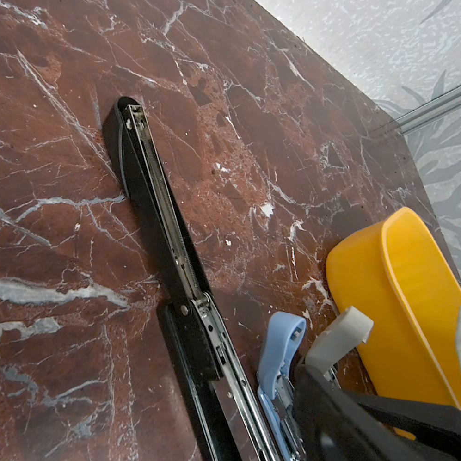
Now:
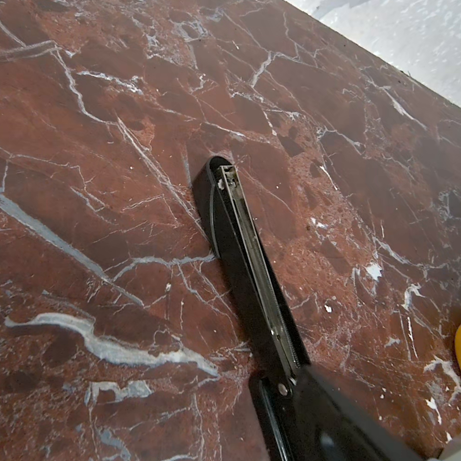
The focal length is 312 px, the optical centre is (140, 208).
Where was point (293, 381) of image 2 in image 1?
[194, 302]
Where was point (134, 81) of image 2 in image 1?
[36, 13]
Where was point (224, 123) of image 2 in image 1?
[136, 68]
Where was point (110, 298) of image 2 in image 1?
[13, 239]
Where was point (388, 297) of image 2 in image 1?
[277, 231]
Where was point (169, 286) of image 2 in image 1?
[78, 226]
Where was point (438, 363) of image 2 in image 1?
[312, 282]
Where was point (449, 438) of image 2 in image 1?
[316, 337]
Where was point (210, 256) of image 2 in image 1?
[121, 197]
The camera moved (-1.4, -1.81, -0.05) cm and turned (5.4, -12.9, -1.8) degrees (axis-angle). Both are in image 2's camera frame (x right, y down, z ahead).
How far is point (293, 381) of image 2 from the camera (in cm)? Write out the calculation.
In image 1: (194, 302)
Lens distortion: small, but non-square pixels can throw off triangulation
Depth by eye ~ 17.8 cm
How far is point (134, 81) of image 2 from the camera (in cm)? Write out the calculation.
In image 1: (36, 13)
Lens distortion: small, but non-square pixels can throw off triangulation
Depth by eye ~ 26.9 cm
